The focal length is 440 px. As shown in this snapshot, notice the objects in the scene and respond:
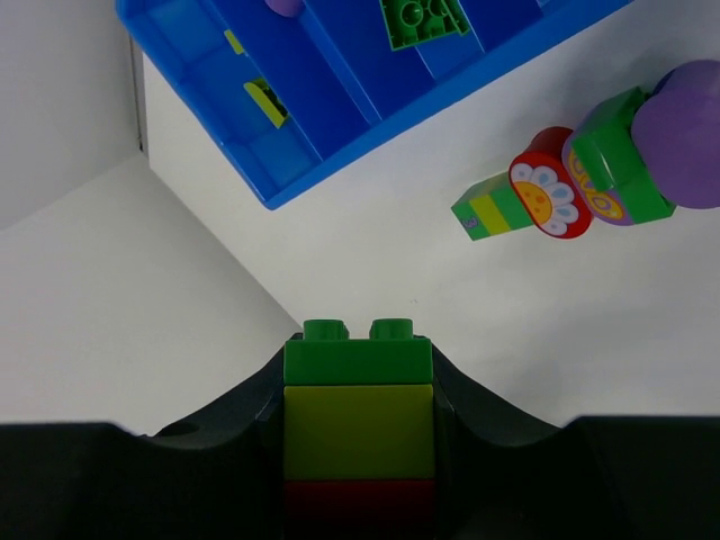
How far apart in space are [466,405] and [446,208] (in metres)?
0.307

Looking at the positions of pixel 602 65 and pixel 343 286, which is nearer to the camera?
pixel 602 65

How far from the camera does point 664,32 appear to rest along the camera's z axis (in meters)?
0.204

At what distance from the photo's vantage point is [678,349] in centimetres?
31.5

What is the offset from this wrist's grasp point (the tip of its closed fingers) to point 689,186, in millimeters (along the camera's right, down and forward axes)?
(157, -65, 62)

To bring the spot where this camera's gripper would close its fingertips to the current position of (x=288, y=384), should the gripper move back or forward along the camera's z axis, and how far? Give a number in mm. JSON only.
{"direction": "back", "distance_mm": 52}

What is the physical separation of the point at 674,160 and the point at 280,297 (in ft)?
2.232

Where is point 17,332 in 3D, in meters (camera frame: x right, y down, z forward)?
(-0.589, 0.096, 0.735)

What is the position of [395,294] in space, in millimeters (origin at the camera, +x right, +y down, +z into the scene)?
(32, 22, 529)

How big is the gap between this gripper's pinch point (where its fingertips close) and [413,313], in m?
0.387

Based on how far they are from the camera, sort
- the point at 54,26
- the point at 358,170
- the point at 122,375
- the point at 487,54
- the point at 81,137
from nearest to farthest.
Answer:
1. the point at 487,54
2. the point at 358,170
3. the point at 54,26
4. the point at 81,137
5. the point at 122,375

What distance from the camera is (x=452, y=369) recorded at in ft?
0.346

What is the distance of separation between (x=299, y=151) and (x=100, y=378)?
2.006ft

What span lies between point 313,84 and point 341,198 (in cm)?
14.7

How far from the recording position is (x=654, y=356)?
1.095 ft

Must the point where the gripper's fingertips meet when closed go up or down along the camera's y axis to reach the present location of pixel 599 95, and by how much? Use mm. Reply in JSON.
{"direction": "up", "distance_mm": 120}

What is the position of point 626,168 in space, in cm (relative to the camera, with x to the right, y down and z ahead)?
(12.9, -5.4, 22.0)

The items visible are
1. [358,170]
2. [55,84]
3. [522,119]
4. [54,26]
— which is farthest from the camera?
[55,84]

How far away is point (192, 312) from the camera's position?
2.806 ft

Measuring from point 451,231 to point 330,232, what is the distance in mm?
185

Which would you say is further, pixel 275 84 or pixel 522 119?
pixel 275 84

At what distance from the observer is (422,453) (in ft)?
0.298

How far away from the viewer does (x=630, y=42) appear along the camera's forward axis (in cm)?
21.5

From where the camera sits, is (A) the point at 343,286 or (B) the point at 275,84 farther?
(A) the point at 343,286

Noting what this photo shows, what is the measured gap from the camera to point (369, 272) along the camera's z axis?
1.753ft

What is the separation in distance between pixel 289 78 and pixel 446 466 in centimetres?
31.6

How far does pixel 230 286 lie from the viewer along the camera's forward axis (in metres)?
0.895
